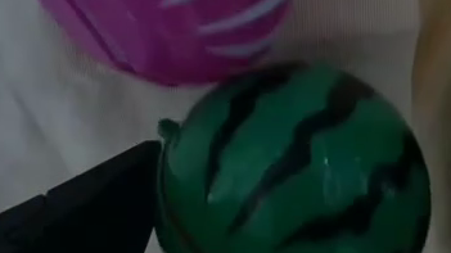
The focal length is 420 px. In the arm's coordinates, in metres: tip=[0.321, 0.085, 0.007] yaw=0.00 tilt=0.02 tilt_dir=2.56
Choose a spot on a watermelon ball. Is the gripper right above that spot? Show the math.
Watermelon ball: at (294, 191)
Going straight down, the gripper lands at: (312, 163)
Offset right in the picture ~ -0.006 m
Offset up in the picture ~ 0.009 m (measured parallel to the ground, though from here the point appears below the landing spot)
Picture right, in the arm's axes = (cos(yaw), sin(yaw)) = (cos(0.00), sin(0.00)) = (1.000, 0.000)
Picture up, in the arm's axes = (-sin(yaw), cos(yaw)) = (0.000, 1.000)
Move = offset right * picture right + offset up * picture up = -0.006 * (1.000, 0.000) + 0.009 * (0.000, 1.000) = (-0.006, 0.009) m
New position = tip + move = (0.321, 0.085) + (-0.006, 0.009) = (0.315, 0.094) m
Length of the move = sqrt((-0.006)**2 + 0.009**2) = 0.011 m
Lined up (within 0.02 m)? 0.011 < 0.02, so yes
